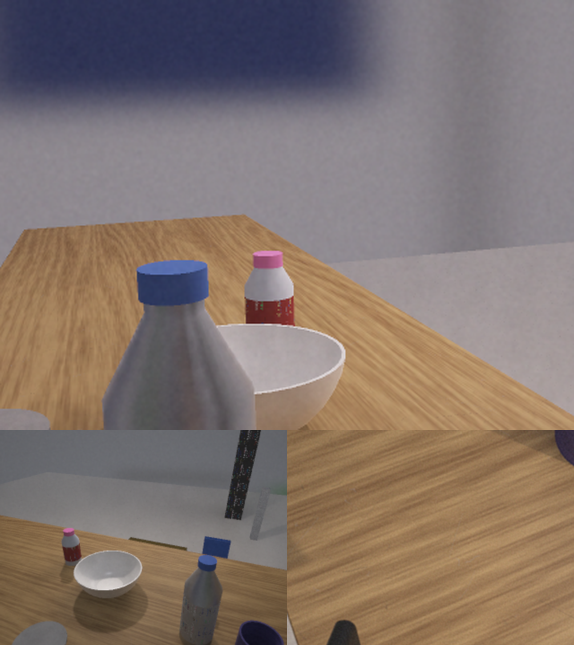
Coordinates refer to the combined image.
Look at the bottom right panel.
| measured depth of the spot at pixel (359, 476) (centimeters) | 27.0 |
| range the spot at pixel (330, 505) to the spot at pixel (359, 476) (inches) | 1.3 |
